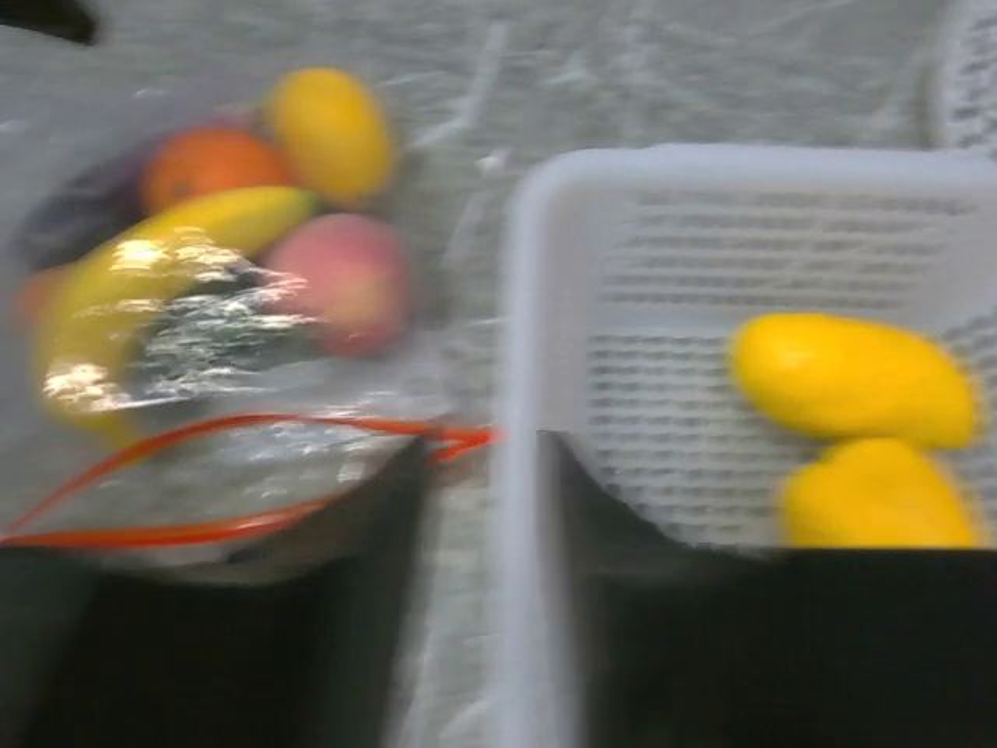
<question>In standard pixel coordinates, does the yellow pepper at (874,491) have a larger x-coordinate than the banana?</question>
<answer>Yes</answer>
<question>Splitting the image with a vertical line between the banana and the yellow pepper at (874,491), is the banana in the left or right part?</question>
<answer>Left</answer>
